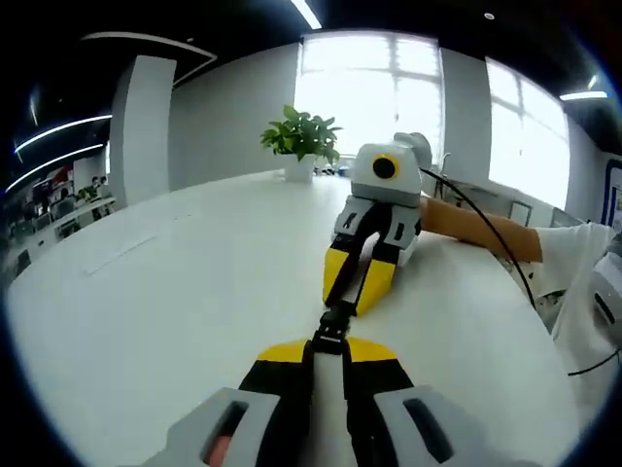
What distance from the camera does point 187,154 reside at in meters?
2.533

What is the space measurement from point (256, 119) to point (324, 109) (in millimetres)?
843

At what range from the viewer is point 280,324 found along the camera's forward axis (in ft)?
0.464

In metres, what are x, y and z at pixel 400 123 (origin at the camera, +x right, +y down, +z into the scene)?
(0.894, -1.340, 1.868)

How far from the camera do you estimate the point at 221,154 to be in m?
2.403

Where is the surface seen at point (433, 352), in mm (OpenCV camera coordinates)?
(80, 76, 114)

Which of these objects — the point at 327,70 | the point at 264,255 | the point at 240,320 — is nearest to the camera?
the point at 240,320

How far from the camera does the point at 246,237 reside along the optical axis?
28.4 cm

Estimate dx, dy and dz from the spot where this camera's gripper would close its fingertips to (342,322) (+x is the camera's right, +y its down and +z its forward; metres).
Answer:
(0.018, 0.004, 0.013)

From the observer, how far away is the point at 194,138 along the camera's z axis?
7.887 feet

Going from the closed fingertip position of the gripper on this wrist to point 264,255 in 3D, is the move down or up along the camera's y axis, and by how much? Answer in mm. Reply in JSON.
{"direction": "up", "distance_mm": 37}

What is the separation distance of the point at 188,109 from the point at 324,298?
3.681 meters

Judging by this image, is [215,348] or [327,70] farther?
[327,70]

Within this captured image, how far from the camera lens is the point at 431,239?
0.304 meters

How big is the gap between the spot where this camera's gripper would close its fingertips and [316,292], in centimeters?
5.6

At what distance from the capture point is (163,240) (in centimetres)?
26.5

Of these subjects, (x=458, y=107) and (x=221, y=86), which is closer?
(x=458, y=107)

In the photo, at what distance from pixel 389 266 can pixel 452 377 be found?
10.6 centimetres

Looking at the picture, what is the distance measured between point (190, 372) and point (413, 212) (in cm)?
24.2

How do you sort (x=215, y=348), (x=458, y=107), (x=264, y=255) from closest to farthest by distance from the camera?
(x=215, y=348) → (x=264, y=255) → (x=458, y=107)

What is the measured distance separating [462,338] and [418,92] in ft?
8.311

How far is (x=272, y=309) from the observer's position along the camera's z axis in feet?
0.511

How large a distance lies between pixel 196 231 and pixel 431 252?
37.1 centimetres

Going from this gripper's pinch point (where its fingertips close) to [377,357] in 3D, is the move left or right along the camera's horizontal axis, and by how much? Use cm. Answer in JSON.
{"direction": "right", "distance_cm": 2.9}

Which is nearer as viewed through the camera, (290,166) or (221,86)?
(290,166)

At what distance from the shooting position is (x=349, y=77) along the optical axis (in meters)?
1.794

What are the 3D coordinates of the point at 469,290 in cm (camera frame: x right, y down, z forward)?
(16.4, 5.0, 17.8)
